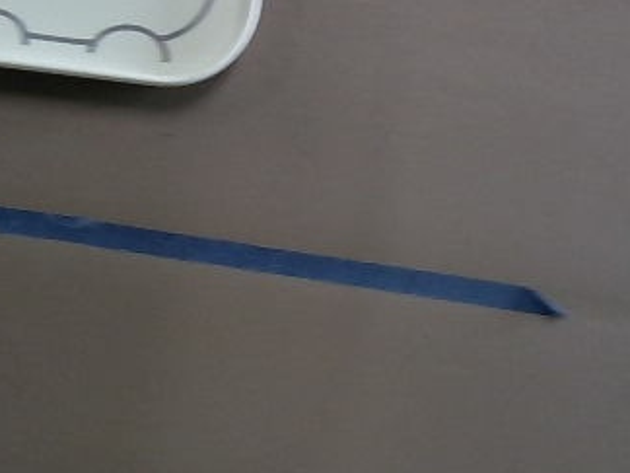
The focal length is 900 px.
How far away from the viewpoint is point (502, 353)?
1.148 ft

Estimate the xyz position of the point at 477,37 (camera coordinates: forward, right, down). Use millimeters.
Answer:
(358, 64, -79)

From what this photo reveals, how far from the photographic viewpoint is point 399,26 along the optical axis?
0.356 meters

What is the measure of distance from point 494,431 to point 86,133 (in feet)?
0.632

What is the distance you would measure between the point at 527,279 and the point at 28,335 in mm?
192

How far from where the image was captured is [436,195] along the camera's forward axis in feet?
1.156

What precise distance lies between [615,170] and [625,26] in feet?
0.192

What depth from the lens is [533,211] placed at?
1.165 ft

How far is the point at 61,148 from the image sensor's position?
0.341 metres

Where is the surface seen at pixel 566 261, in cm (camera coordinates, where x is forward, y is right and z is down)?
(35.5, 9.7, 1.0)

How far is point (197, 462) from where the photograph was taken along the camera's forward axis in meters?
0.337

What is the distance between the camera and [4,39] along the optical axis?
341mm

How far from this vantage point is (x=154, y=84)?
337mm

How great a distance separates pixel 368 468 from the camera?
343mm

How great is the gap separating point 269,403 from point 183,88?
12.6 cm

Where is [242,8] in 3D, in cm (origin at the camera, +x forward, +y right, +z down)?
(34.8, -2.9, -8.9)

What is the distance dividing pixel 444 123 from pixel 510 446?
12.6 centimetres

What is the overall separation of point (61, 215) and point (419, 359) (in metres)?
0.147
